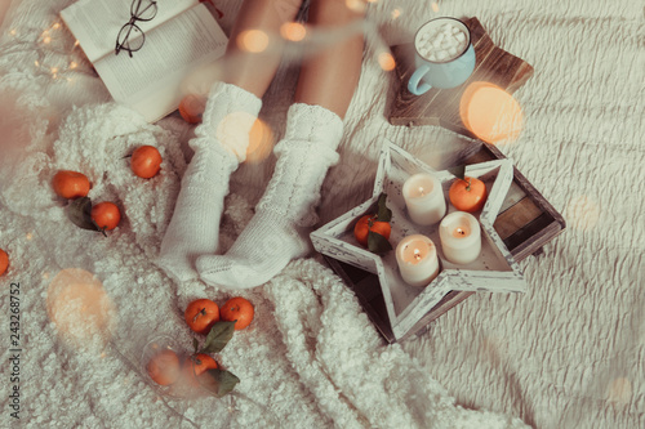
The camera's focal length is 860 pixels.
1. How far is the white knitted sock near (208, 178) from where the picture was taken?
136cm
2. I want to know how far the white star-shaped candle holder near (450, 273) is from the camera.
115cm
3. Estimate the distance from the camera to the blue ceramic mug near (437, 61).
129cm
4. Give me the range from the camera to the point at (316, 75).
137cm
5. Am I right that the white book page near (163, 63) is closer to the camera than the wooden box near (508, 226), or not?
no
